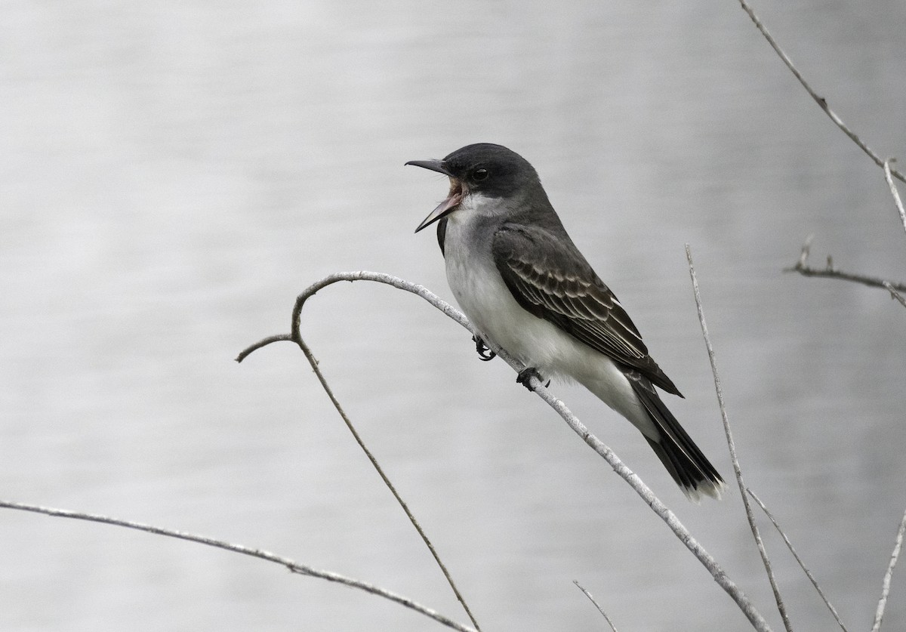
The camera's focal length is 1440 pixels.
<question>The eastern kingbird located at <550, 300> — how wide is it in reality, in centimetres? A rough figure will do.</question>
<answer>6 centimetres.</answer>
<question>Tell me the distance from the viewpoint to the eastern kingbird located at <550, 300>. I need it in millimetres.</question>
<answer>576 millimetres.</answer>
